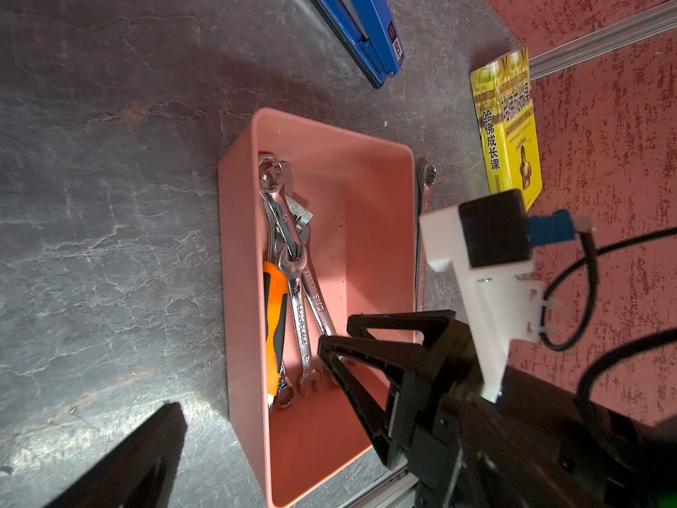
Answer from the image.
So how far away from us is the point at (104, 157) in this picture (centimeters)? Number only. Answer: 18.0
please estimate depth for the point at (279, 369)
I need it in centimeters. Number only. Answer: 24.6
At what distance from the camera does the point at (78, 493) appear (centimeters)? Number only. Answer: 5.8
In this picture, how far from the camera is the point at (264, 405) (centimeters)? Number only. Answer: 17.1
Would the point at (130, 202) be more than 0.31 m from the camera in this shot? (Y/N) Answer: N
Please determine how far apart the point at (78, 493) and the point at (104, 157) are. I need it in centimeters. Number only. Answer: 19.0
